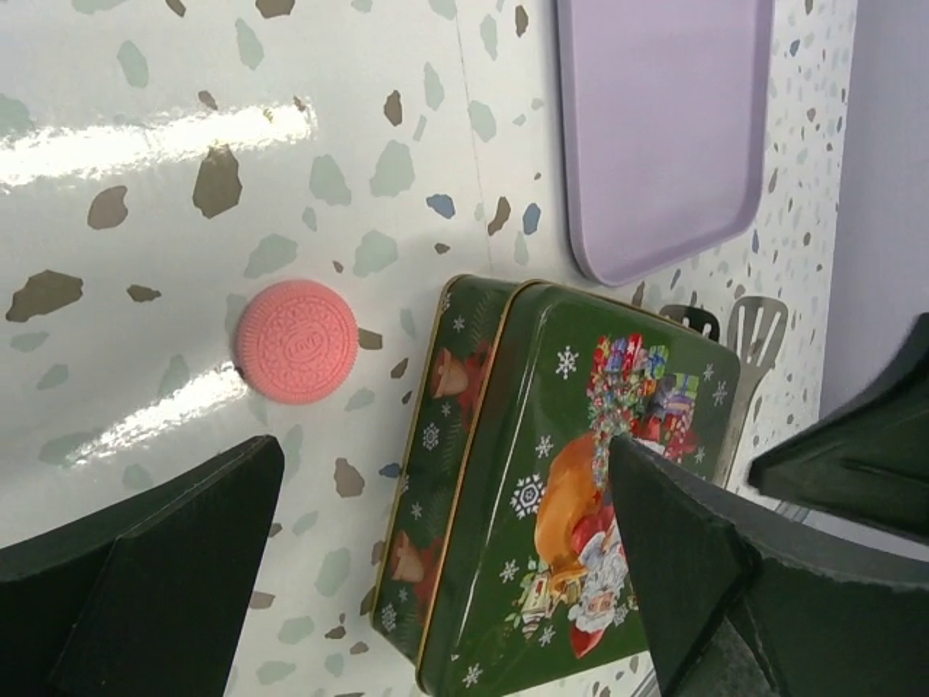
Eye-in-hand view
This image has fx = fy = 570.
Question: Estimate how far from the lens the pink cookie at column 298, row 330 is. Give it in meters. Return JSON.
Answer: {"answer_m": 0.203}

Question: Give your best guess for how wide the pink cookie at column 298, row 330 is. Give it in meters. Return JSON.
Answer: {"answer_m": 0.044}

